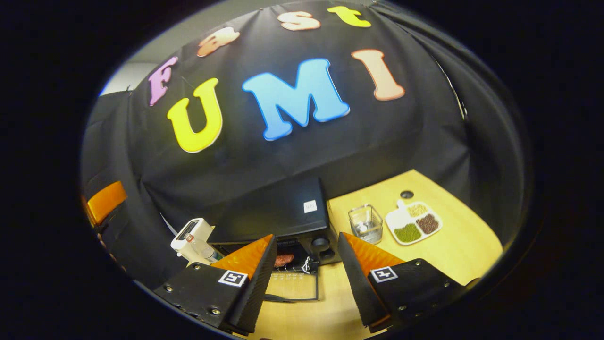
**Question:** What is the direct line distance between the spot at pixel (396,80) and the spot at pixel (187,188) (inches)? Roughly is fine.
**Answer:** roughly 45 inches

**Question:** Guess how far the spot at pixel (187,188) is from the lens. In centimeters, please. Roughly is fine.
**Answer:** Roughly 59 centimeters from the viewpoint.

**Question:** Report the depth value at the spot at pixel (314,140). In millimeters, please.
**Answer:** The spot at pixel (314,140) sits about 564 millimeters away.

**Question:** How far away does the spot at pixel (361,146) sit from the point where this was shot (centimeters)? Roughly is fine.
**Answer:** Close to 57 centimeters.

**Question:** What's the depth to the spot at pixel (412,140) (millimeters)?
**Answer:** Roughly 549 millimeters from the viewpoint.

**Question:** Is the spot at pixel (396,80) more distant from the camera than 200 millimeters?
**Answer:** yes

